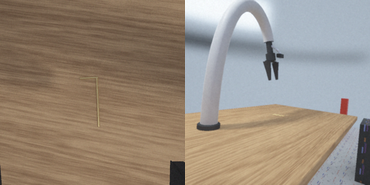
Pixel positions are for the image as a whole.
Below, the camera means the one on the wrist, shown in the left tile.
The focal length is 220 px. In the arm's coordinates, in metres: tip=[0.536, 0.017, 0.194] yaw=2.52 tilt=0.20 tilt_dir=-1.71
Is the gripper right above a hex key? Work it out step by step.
Hex key: at (97, 96)
Going straight down, the gripper lands at: (107, 129)
Error right in the image ≈ -0.015 m
Error up in the image ≈ 0.057 m
Image right, in the arm's axes = (cos(yaw), sin(yaw)) = (cos(2.52), sin(2.52)) = (-0.813, 0.582)
Image up, in the arm's axes = (-sin(yaw), cos(yaw)) = (-0.582, -0.813)
Move = error right · image right + error up · image up = -0.015 · (-0.813, 0.582) + 0.057 · (-0.582, -0.813) = (-0.021, -0.055) m
Goal = tip + move = (0.536, 0.017) + (-0.021, -0.055) = (0.515, -0.038) m
Length of the move = √((-0.021)² + (-0.055)²) = 0.059 m
Lined up (within 0.02 m)? 0.059 ≥ 0.02, so no
